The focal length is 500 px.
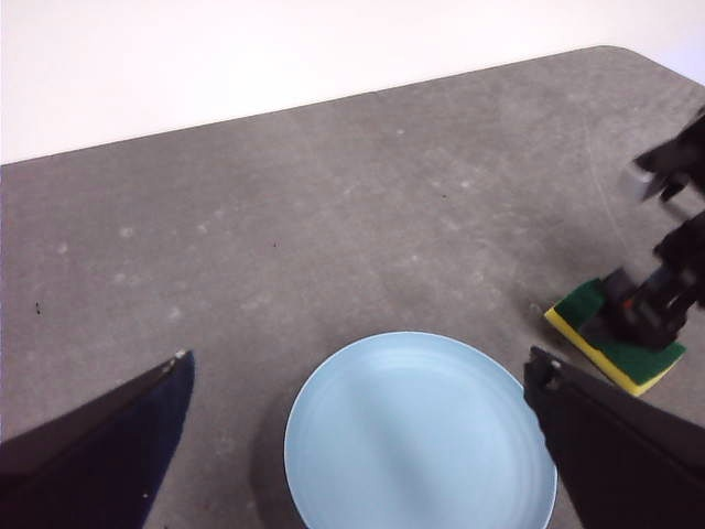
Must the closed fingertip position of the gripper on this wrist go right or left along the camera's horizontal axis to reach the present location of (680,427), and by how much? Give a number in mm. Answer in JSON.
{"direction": "right", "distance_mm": 48}

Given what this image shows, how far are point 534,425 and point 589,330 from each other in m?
0.40

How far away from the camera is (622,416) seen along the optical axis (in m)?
0.08

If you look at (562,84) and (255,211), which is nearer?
(255,211)

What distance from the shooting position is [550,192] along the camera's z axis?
656 mm

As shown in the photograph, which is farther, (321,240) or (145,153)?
(145,153)

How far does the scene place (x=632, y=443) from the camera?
0.251ft

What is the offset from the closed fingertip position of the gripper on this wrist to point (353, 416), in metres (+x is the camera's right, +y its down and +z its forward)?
(-0.007, 0.097, 0.279)

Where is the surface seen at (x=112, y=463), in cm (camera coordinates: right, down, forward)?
(-3.8, 3.0, 7.6)

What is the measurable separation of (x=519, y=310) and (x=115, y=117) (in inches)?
22.24

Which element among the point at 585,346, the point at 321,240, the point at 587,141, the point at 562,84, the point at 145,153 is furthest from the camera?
the point at 562,84

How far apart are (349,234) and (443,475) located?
0.29 m

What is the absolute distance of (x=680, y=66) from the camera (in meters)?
1.08

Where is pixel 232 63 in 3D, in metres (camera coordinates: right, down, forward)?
(-0.176, -0.277, 0.690)

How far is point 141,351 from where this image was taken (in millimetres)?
455

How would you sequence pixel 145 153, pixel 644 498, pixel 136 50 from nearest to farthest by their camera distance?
pixel 644 498 → pixel 136 50 → pixel 145 153

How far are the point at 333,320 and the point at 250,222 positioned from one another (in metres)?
0.18

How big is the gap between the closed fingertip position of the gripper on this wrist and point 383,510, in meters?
0.27

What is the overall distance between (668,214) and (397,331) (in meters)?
0.40

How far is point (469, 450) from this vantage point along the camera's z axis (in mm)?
395

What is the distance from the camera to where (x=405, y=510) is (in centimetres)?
36.2

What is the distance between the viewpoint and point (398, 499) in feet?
1.20

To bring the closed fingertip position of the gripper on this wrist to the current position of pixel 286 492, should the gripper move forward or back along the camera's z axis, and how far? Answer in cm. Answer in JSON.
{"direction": "forward", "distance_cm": 23.7}

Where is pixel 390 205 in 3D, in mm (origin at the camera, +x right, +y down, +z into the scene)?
(37, -75, 623)

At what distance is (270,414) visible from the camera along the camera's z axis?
41.5 centimetres

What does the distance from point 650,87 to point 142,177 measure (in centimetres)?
85.9

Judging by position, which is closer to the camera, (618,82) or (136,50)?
(136,50)
